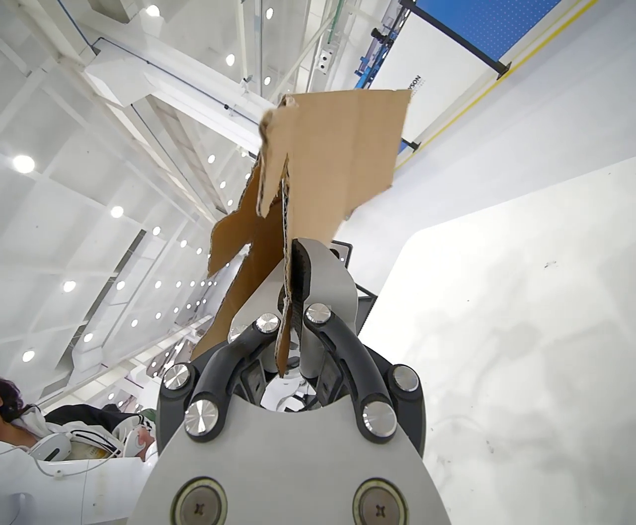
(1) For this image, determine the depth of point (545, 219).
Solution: Approximately 1.0 feet.
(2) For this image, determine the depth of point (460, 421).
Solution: Approximately 0.9 feet.
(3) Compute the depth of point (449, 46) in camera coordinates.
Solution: Approximately 7.1 feet.
